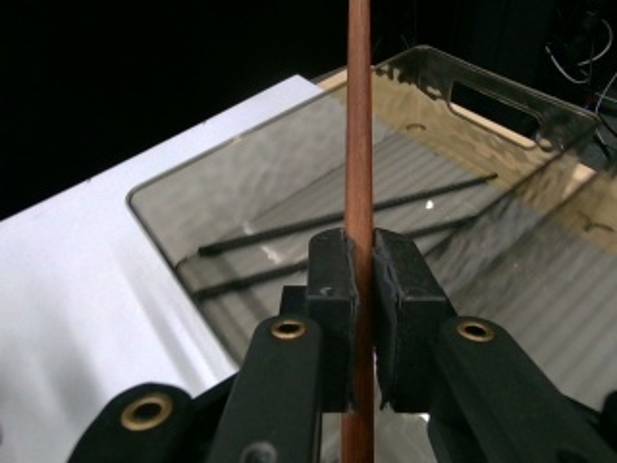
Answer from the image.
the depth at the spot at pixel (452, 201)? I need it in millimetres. 323 millimetres
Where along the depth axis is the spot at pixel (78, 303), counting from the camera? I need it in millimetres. 305 millimetres
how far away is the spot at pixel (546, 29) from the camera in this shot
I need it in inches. 41.8 inches
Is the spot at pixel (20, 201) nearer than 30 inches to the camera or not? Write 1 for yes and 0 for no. 1
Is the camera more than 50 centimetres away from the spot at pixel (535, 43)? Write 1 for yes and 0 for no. 1
